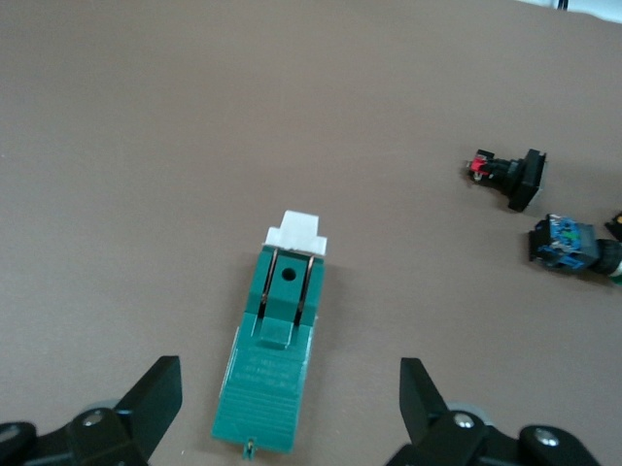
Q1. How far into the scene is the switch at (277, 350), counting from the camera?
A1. 21.5 cm

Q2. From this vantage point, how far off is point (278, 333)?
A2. 21.6 cm

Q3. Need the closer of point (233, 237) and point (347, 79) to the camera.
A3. Point (233, 237)

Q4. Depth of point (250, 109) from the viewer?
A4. 35.9 cm

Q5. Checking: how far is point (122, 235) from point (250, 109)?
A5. 16.9 cm

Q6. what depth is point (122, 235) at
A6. 27.0 cm

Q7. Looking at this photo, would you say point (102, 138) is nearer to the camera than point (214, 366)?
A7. No

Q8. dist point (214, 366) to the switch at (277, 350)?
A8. 4.8 cm

